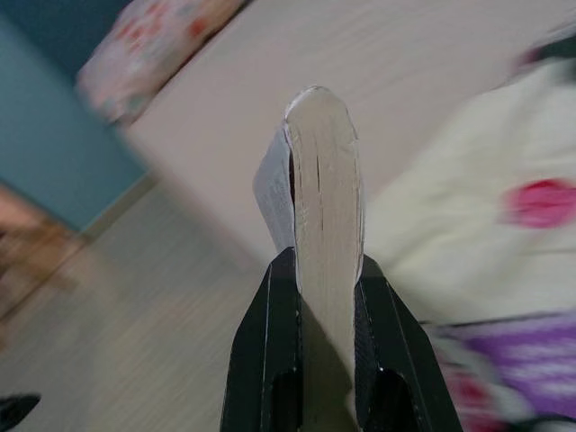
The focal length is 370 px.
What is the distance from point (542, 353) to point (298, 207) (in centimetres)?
26.2

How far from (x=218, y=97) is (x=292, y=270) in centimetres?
85.2

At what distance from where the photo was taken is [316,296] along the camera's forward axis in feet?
0.266

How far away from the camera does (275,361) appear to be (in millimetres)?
66

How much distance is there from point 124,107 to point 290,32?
1.631 feet

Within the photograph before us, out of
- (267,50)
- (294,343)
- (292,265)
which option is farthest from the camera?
(267,50)

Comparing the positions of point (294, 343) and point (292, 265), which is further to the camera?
point (292, 265)

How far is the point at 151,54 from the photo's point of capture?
101.7cm

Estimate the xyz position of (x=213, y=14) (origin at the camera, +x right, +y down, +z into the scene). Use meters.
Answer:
(-0.212, -0.562, 1.041)

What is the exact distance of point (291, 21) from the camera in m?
0.931

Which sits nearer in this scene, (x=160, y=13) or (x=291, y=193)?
(x=291, y=193)

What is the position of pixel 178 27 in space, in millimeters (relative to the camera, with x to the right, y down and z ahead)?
(-307, -516, 1022)

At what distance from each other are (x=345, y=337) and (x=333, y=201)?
0.101 ft

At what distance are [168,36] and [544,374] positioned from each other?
43.47 inches

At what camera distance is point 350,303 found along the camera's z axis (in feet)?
0.265

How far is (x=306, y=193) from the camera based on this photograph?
0.088m

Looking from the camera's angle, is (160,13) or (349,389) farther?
(160,13)

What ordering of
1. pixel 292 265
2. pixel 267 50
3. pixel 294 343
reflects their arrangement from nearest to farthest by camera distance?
pixel 294 343, pixel 292 265, pixel 267 50

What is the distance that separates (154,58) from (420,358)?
1.126 meters

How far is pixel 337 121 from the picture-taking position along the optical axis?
93 mm

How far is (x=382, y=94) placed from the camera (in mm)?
600

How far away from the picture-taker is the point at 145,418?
964mm

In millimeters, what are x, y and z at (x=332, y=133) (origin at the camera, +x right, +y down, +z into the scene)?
(11, -20, 92)
